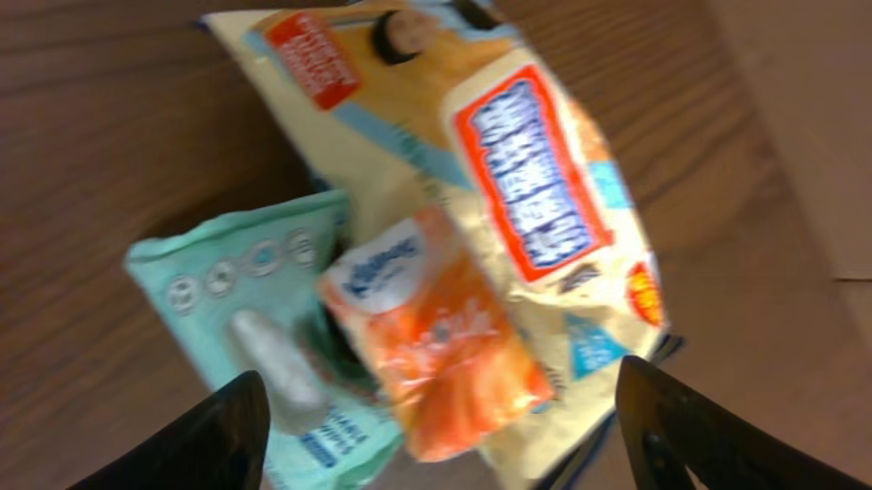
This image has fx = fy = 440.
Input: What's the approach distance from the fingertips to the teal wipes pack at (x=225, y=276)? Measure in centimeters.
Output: 5.6 cm
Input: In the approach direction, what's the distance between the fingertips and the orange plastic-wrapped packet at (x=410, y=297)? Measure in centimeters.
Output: 4.6 cm
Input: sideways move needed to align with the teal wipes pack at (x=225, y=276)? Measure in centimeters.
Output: Left by 6.9 cm
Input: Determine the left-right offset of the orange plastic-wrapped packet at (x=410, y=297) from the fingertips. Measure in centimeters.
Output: Left by 0.7 cm
